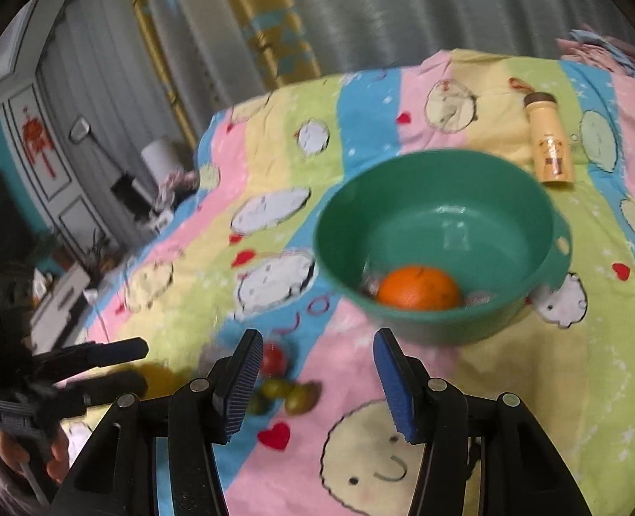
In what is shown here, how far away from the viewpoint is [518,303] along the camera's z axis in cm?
13.7

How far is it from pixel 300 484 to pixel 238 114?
731 mm

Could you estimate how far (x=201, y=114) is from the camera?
930 millimetres

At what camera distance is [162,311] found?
351mm

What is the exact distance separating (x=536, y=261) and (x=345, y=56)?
839 mm

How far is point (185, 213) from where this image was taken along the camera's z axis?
0.617 m

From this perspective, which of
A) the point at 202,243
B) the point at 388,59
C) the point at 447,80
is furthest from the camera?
the point at 388,59

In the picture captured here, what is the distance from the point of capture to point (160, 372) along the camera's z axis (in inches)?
8.23

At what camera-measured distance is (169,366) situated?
0.259 meters

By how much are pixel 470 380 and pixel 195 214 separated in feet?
2.122

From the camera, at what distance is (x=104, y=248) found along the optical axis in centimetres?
184.6

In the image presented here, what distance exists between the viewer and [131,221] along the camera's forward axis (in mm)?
1663

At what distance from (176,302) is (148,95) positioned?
4.306 ft

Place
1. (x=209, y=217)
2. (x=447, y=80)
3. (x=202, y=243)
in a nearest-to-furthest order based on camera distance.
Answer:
1. (x=447, y=80)
2. (x=202, y=243)
3. (x=209, y=217)

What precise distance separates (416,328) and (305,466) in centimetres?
12.3

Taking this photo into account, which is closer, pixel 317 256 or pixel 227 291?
pixel 317 256

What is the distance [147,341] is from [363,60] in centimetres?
93.4

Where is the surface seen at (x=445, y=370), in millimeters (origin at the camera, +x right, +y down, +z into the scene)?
(93, 81, 162)

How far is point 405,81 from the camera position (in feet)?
1.250

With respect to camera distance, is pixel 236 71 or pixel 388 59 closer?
pixel 388 59

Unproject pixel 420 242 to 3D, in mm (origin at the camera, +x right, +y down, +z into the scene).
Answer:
(112, -17, 270)

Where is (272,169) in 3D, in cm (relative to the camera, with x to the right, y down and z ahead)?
(-10.2, -20.2, 57.0)

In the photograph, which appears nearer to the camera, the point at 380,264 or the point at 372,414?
the point at 372,414
